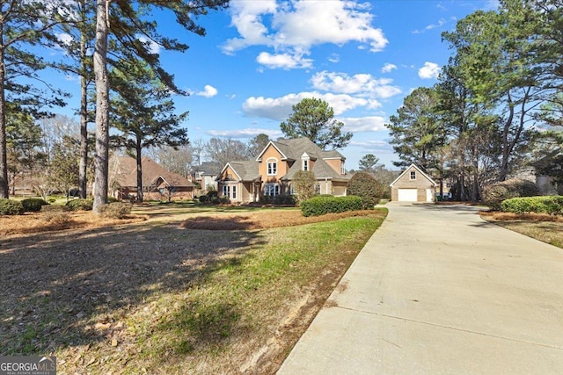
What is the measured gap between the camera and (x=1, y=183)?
1338 cm

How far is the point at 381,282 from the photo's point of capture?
183 inches

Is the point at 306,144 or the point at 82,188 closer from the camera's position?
the point at 82,188

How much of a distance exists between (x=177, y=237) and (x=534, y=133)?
3353 cm

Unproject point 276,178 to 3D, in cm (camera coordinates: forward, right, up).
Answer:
(2883, -51, 94)

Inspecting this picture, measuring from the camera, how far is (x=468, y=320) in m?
3.28

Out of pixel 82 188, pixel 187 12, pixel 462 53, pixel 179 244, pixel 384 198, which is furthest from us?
pixel 384 198

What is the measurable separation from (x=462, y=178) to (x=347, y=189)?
71.0ft

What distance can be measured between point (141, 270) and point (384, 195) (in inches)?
1646

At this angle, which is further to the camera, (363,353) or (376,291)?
(376,291)

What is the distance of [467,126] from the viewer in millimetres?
31844

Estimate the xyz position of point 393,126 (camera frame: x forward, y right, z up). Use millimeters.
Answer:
(38188, 15802, 8552)

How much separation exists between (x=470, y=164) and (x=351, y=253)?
1111 inches

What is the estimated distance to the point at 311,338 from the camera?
292cm

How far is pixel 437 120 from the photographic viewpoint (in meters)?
34.3

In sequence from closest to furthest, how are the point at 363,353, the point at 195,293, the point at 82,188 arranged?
the point at 363,353 → the point at 195,293 → the point at 82,188

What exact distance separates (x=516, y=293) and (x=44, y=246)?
971cm

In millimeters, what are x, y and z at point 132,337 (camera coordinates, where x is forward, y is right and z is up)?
(2912, -1602, -1616)

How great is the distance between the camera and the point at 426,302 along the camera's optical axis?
3.83 m

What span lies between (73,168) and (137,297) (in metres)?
19.8

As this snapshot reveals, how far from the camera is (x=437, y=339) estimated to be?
2.89 metres

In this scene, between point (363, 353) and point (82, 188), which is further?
point (82, 188)

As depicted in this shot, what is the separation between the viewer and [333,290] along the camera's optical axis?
14.3 feet
